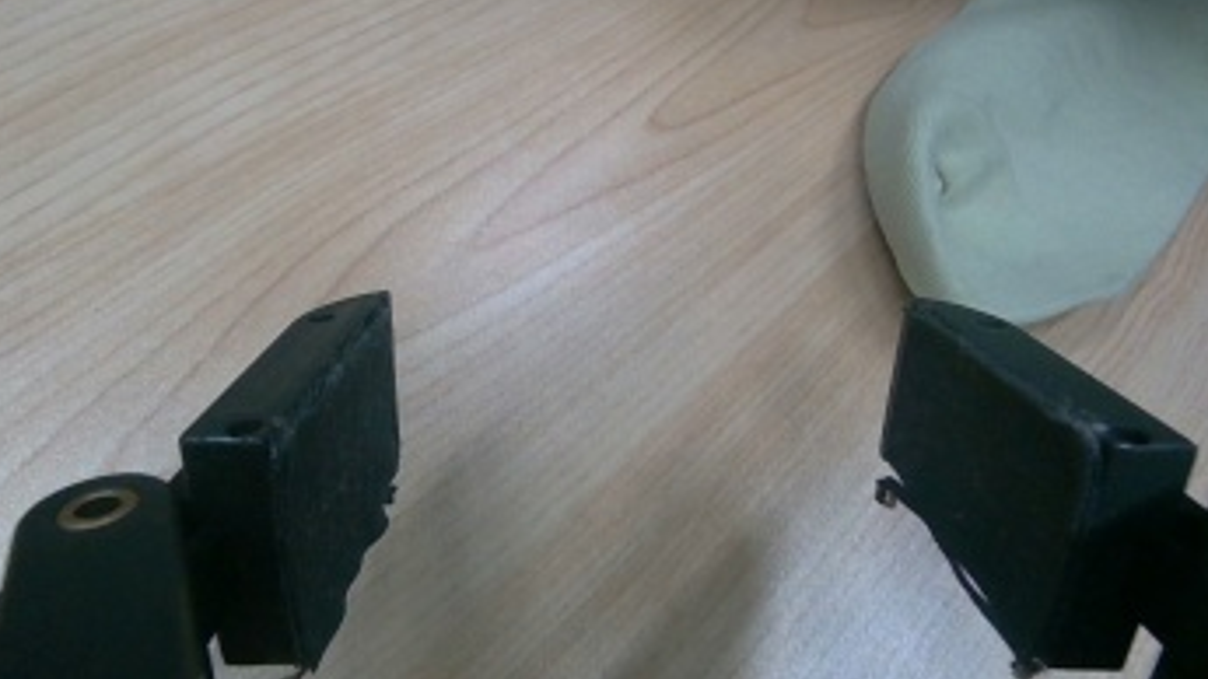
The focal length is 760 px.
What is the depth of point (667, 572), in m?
0.113
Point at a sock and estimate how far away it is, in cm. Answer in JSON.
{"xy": [1055, 120], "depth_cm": 17.4}
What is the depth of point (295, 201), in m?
0.138
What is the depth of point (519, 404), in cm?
12.3
